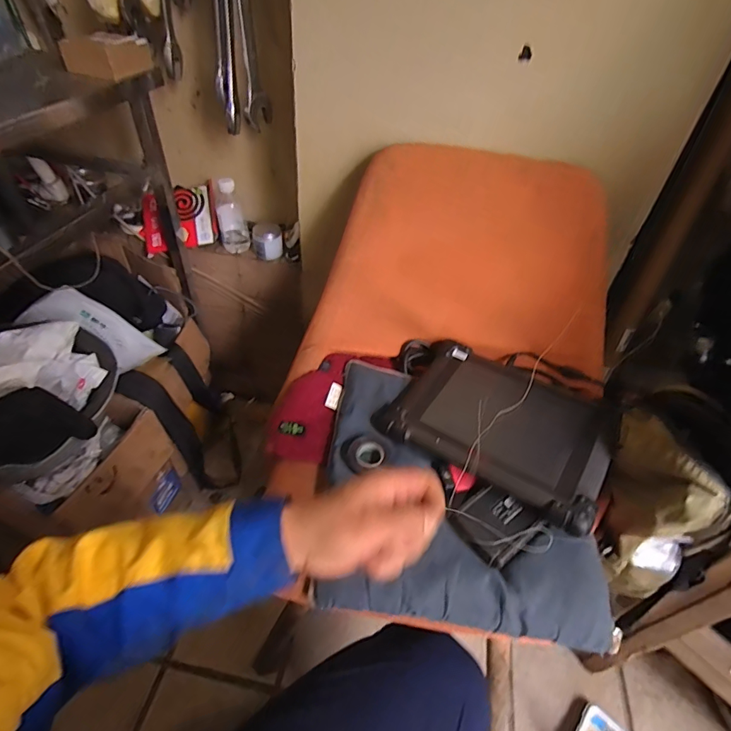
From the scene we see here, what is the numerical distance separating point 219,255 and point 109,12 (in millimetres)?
422

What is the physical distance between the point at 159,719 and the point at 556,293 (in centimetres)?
96.8

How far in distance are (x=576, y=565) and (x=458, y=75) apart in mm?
772

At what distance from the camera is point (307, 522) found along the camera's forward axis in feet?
1.19

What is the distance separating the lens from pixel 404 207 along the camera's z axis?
2.303 feet

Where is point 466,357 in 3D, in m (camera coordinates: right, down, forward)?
(0.167, -0.013, 0.722)

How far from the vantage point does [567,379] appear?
70.1 cm

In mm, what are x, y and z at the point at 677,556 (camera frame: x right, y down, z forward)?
(439, 269, 619)

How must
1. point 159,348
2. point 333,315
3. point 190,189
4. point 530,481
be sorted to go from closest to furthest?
point 530,481
point 333,315
point 159,348
point 190,189

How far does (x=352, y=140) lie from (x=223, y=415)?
0.80 meters

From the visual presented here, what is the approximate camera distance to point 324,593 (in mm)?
519

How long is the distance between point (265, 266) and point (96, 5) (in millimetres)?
481

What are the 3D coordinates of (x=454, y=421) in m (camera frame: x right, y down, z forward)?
(0.130, 0.082, 0.638)

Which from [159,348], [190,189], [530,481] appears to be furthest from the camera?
[190,189]

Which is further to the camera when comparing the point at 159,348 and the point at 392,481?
the point at 159,348

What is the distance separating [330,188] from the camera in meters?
0.83

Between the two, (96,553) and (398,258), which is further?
(398,258)

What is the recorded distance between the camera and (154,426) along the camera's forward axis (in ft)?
2.66

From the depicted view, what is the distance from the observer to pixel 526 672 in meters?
0.84

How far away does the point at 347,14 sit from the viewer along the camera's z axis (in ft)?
2.15

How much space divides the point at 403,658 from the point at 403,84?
866 millimetres

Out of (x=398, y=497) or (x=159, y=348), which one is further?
(x=159, y=348)

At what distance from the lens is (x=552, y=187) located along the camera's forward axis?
0.65m
